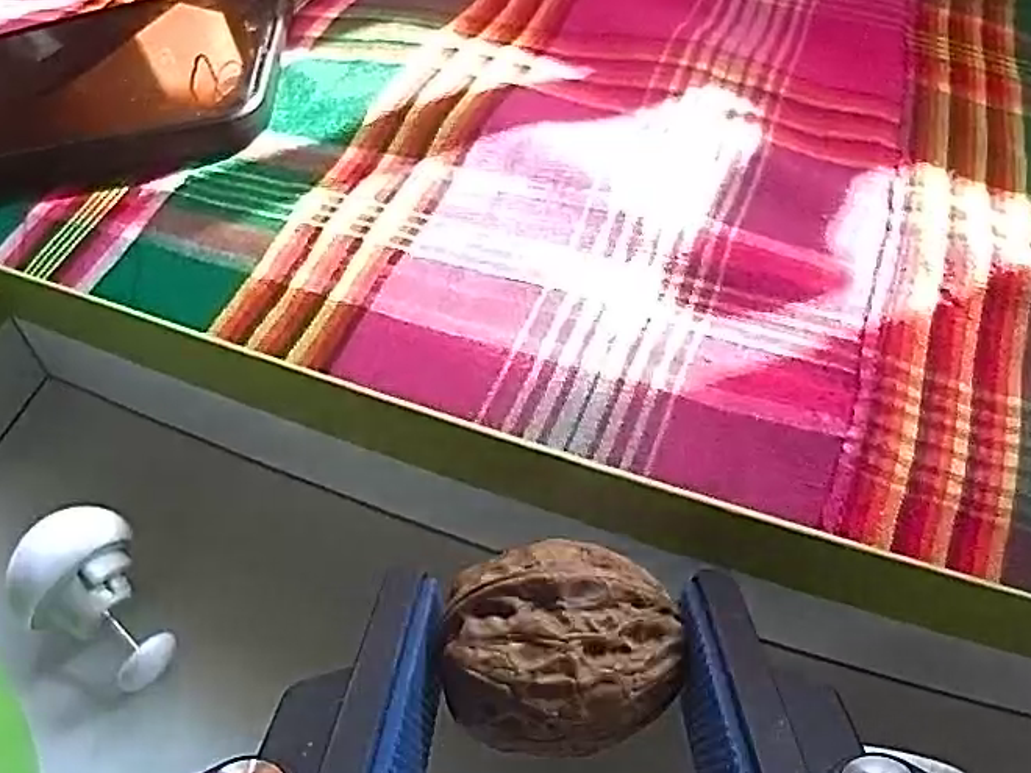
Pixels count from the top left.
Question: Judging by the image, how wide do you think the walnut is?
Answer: roughly 2.8 cm

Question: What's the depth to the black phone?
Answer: About 23.1 cm from the camera.

